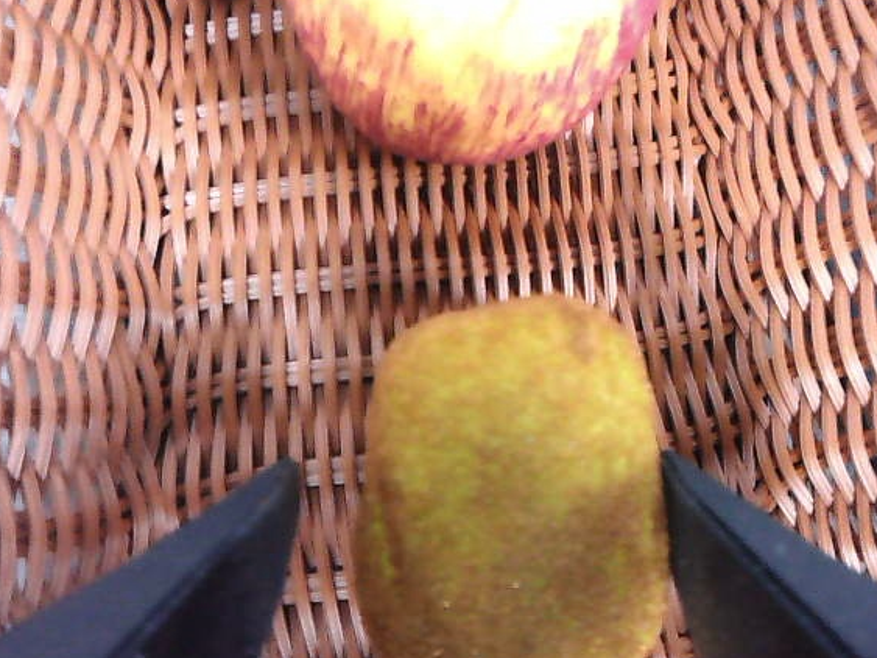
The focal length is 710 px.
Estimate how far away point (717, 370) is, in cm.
16.5
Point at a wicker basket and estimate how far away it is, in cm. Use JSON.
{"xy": [200, 261], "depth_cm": 16.1}
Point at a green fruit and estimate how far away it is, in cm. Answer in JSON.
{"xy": [511, 546], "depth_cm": 10.6}
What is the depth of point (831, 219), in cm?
14.5
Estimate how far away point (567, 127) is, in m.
0.138
